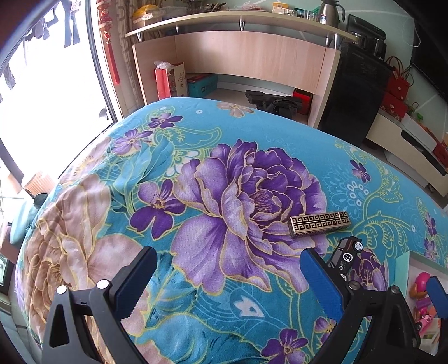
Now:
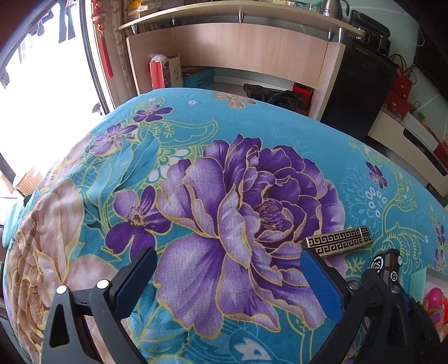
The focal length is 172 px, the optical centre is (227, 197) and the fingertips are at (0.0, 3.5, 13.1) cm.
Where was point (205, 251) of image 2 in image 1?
[211, 226]
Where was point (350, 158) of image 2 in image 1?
[335, 157]
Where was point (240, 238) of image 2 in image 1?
[239, 217]
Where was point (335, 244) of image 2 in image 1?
[315, 223]
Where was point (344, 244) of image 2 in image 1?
[323, 224]
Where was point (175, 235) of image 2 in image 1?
[188, 215]
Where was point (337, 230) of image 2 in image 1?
[318, 213]
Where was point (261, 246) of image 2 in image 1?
[255, 223]
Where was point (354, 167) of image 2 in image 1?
[338, 164]
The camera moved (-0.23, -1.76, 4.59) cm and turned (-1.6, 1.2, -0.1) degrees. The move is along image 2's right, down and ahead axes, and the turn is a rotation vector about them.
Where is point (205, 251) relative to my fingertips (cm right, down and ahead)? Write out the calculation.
Match in image 1: (211, 226)
Lens distortion: small
With the camera's turn undone = (211, 226) rotated by (1.6, -1.2, 0.1) degrees = (207, 221)
Shift in y = 221 - 251 = -30 px
Pixels from centre = 221 - 197 = 24 px
Depth = (focal length × move down - pixels from centre × move ahead) / shift = (172 × (-1.76) - 24 × 4.59) / (-30) = (-302.72 - 110.16) / (-30) = -412.88 / (-30) = 13.8 cm
Right of the camera ≈ -1.9 cm
Down from the camera ≈ 4.5 cm
Offset = (right, down, depth) - fingertips = (-1.9, 4.5, 13.8) - (0.0, 3.5, 13.1) = (-1.9, 1.0, 0.7) cm
Between the fingers? maybe
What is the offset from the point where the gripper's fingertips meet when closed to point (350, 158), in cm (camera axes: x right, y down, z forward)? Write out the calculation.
Match in image 1: (335, 157)
Lens distortion: too large to triangulate
Depth ≈ 19.6 cm
Right of the camera ≈ 17.7 cm
Down from the camera ≈ -5.6 cm
Offset = (right, down, depth) - fingertips = (17.7, -5.6, 19.6) - (0.0, 3.5, 13.1) = (17.7, -9.1, 6.5) cm
Between the fingers? no
